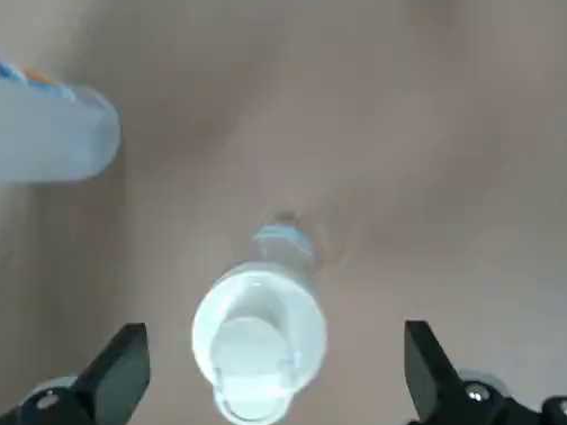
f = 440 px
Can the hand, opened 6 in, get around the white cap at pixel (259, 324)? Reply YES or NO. YES.
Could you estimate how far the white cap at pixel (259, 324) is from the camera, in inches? 8.0 in.
